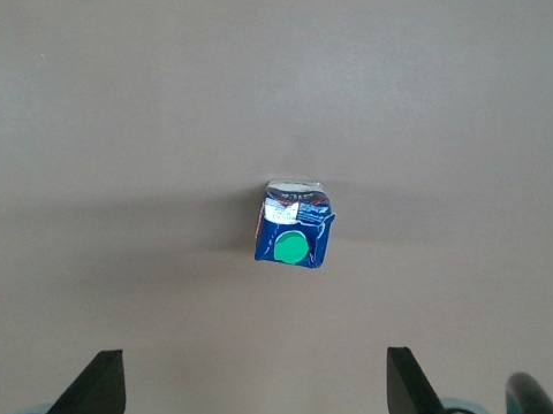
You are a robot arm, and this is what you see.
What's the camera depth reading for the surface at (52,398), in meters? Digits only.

0.687

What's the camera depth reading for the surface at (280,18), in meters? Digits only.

0.589

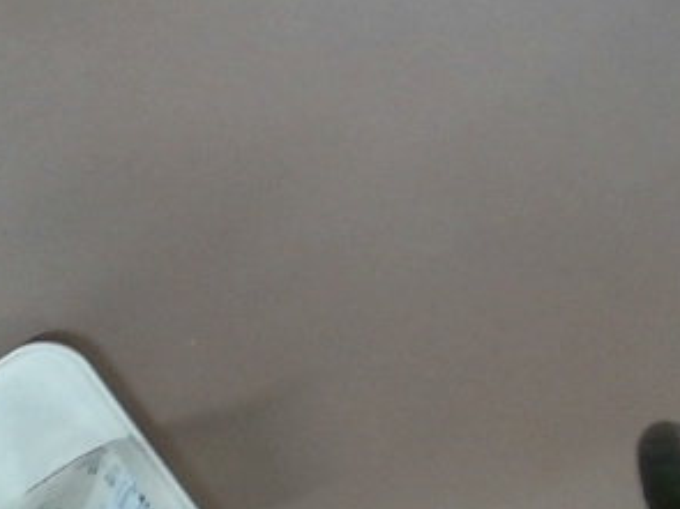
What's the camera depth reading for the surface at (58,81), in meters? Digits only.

0.526

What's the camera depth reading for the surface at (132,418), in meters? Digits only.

0.586

